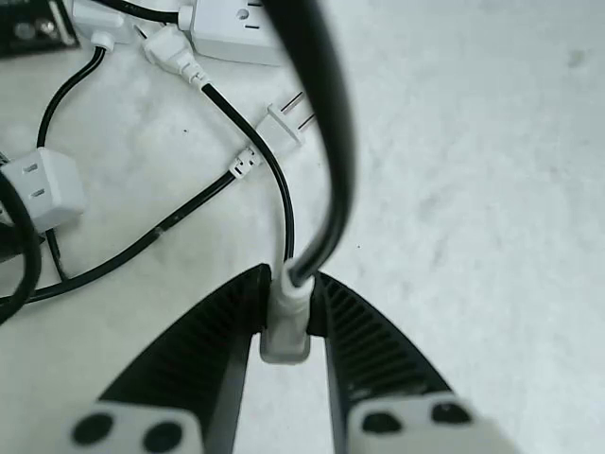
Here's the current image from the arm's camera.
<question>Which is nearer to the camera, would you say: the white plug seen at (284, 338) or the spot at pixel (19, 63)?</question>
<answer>the white plug seen at (284, 338)</answer>
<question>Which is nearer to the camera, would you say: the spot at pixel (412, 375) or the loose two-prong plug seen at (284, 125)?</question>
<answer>the spot at pixel (412, 375)</answer>
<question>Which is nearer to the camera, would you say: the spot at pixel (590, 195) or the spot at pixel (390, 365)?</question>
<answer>the spot at pixel (390, 365)</answer>
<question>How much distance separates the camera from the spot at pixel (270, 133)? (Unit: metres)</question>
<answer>around 0.208 m</answer>
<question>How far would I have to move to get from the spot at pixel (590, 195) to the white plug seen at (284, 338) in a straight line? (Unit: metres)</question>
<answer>around 0.173 m</answer>
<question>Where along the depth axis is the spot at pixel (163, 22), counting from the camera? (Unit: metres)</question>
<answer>around 0.216 m</answer>
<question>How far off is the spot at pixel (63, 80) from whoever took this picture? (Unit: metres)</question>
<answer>around 0.228 m</answer>
